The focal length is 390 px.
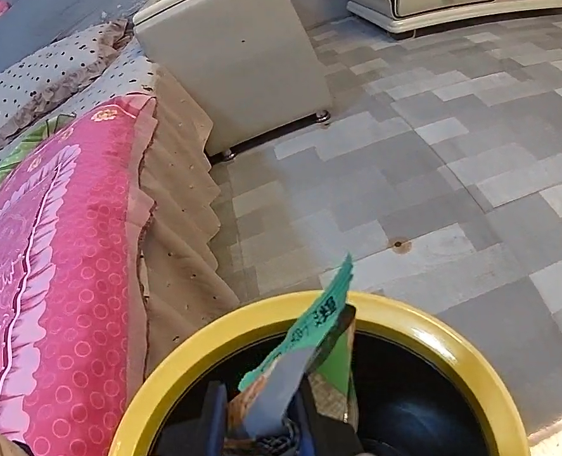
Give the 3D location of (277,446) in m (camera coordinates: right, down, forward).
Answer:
(0.000, 0.063, 0.100)

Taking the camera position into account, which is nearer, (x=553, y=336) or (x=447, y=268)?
(x=553, y=336)

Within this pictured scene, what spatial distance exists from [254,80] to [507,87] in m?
0.871

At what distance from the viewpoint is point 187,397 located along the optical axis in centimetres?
25.9

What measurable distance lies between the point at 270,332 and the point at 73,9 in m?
1.986

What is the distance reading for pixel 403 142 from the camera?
110.2 cm

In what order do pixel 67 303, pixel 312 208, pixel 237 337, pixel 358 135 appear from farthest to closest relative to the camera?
pixel 358 135 → pixel 312 208 → pixel 67 303 → pixel 237 337

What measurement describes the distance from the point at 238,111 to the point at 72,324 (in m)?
1.049

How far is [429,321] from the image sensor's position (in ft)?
0.738

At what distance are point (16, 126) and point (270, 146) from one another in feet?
3.644

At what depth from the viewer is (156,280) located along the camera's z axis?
18.91 inches

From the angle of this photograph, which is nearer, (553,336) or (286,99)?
(553,336)

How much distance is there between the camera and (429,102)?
121.1 cm

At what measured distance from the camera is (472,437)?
0.194 m

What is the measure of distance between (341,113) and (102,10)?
1249 mm

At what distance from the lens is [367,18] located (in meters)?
1.787

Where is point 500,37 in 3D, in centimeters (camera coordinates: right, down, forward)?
(100.5, -92.7, 143.9)

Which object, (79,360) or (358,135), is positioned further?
(358,135)

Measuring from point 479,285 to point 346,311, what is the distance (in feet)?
2.332

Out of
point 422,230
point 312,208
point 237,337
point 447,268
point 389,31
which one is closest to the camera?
point 237,337

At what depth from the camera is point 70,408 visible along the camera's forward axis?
238 millimetres

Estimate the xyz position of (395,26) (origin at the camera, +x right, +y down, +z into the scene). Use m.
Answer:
(0.526, -0.944, 1.574)

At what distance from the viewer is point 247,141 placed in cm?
134.5
